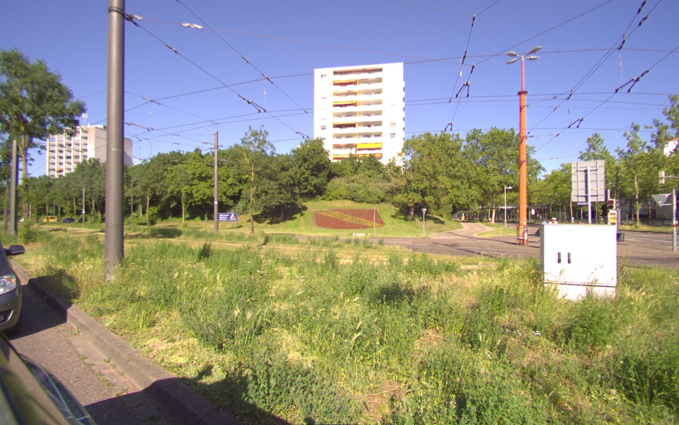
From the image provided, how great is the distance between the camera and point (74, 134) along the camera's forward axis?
15899 mm

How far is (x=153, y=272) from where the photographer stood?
731 centimetres

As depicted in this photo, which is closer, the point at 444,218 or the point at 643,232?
the point at 643,232

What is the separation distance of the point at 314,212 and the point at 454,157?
1474 inches

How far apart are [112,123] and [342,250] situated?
1165cm

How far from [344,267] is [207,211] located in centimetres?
5823

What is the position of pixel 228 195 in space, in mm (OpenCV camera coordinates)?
(-16162, -2346, 54068)

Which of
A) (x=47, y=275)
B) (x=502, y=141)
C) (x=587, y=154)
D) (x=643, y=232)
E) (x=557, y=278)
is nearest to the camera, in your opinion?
(x=557, y=278)

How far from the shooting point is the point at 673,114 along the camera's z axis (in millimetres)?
35894

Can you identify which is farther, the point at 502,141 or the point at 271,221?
the point at 502,141

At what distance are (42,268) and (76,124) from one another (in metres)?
9.45

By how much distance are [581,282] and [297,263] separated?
278 inches

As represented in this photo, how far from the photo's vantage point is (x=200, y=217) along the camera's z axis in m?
59.5

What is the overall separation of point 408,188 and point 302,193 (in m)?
16.1

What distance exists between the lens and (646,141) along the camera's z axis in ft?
145

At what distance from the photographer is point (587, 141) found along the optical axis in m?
54.4

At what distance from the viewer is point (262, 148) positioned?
79.7 ft

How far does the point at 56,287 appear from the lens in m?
6.59

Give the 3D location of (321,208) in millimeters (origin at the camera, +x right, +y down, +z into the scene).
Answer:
(-1870, -489, 52169)

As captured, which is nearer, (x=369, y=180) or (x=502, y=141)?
(x=369, y=180)

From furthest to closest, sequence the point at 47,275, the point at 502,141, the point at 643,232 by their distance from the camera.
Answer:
1. the point at 502,141
2. the point at 643,232
3. the point at 47,275

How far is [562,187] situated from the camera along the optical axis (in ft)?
214

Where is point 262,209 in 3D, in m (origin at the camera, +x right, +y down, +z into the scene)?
(-10.74, -0.31, 53.15)
